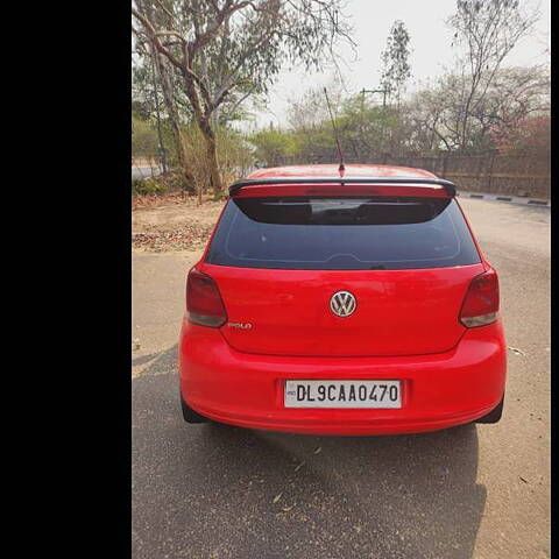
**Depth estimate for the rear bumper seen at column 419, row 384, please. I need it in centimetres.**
Approx. 196.0 centimetres.

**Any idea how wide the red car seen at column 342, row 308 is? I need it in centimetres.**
Approx. 141.2 centimetres.

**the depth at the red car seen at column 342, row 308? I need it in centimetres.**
Approx. 195.9 centimetres.

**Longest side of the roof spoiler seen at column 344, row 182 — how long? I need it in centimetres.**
Approx. 111.6 centimetres.

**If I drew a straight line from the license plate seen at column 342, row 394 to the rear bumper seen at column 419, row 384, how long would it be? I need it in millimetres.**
Approx. 345 millimetres.

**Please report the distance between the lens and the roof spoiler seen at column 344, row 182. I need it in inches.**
Approx. 84.3 inches.

